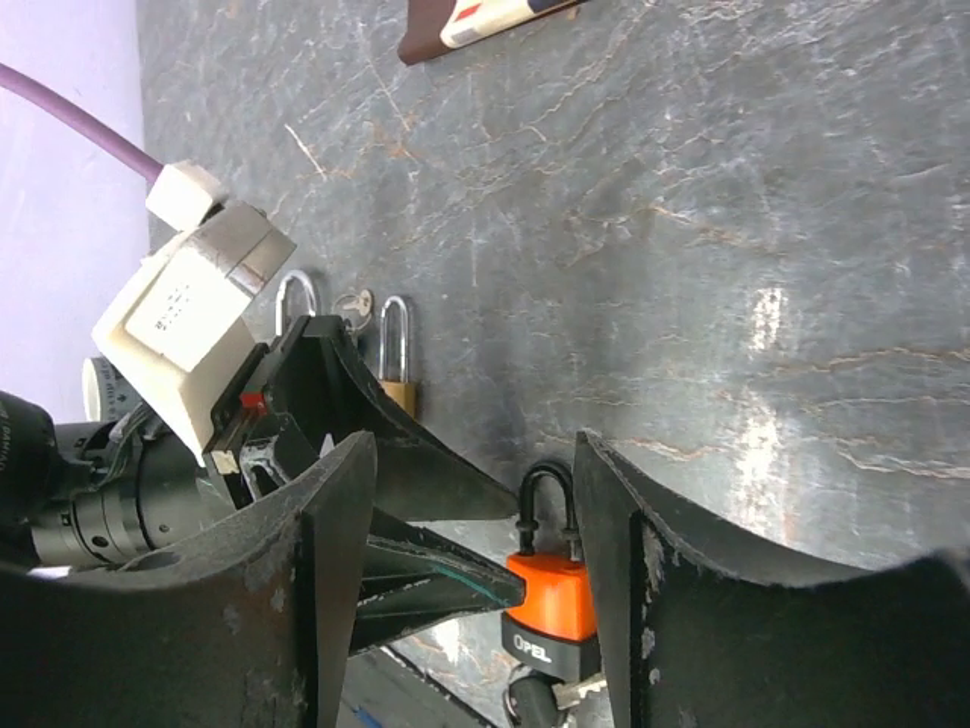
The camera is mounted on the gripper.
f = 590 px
Looking at this frame, how far are the fingertips from the lock at (550, 630)? [cm] Reply in plain English.
roughly 12.8 cm
What is the current distance between the fingertips and the key at (570, 693)? [cm] Reply in plain English.
15.1 cm in a straight line.
